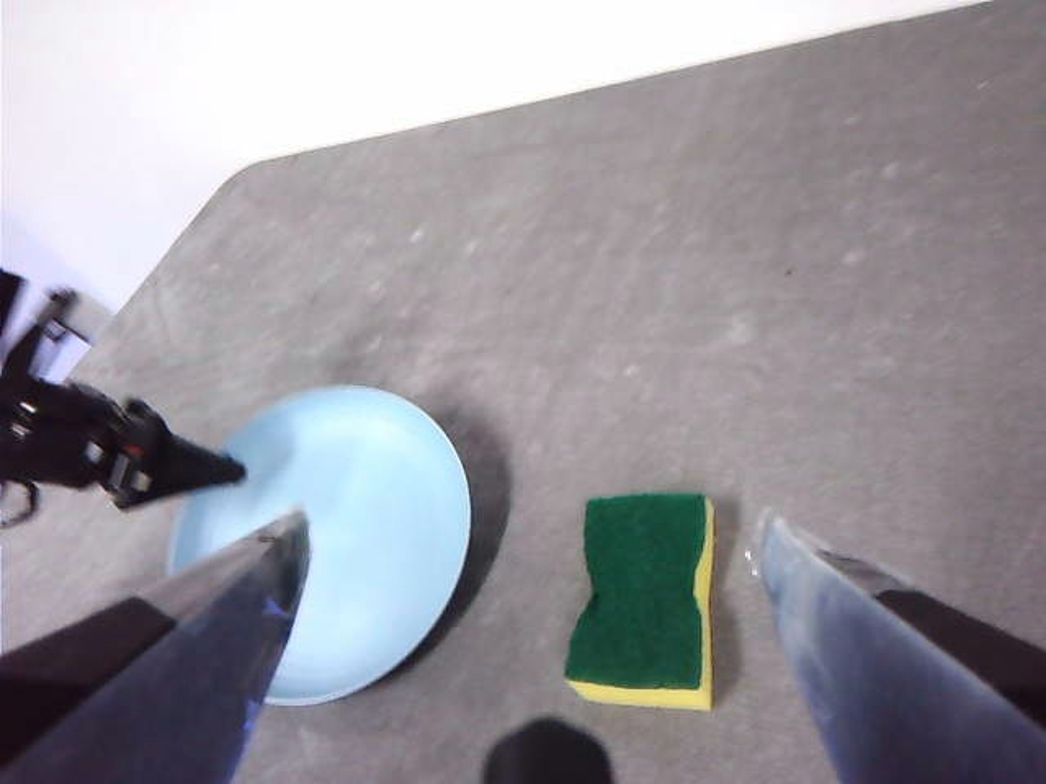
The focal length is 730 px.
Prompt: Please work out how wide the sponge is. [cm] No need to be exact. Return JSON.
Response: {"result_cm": 6}

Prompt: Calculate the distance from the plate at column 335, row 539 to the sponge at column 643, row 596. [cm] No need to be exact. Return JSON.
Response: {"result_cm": 24}

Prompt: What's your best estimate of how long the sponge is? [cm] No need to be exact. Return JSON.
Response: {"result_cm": 10}

